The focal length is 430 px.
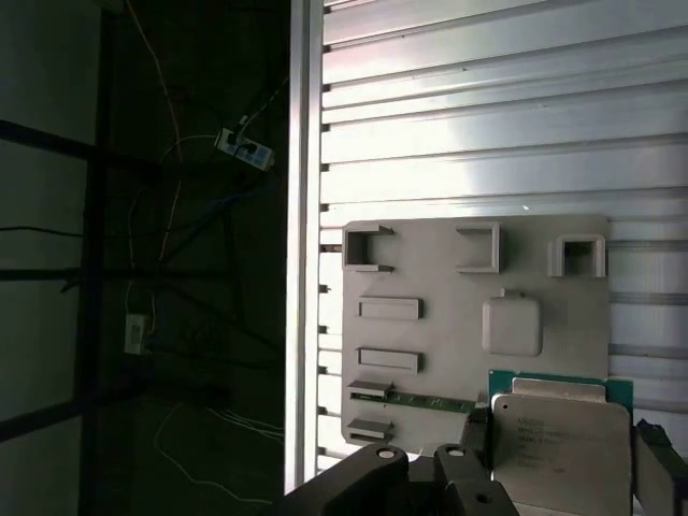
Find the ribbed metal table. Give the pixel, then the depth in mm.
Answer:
[484,108], 347 mm

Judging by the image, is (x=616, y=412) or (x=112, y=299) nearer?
(x=616, y=412)

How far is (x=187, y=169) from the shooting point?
1.445 m

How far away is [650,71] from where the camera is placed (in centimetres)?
30.6

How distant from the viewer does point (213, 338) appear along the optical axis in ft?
4.580

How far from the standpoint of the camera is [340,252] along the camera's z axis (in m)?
0.387

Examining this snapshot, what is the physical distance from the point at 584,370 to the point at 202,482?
56.16 inches

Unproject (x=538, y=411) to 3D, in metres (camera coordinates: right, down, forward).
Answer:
(0.071, 0.053, 0.154)

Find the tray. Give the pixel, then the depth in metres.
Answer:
(430, 280), 0.352 metres

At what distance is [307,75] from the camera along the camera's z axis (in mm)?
399

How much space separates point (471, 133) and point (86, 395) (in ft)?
5.597

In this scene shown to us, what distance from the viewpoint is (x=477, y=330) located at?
0.339 meters

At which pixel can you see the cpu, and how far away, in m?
(559,441), 0.148 m

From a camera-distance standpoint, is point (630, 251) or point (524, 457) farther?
point (630, 251)

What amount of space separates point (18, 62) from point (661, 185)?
5.390ft

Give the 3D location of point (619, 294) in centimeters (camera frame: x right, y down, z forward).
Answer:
(20.2, 2.0, 30.8)

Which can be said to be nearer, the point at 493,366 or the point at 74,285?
the point at 493,366

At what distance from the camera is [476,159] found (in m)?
0.348

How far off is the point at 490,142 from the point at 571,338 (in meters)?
0.165

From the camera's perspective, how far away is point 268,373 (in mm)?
1323
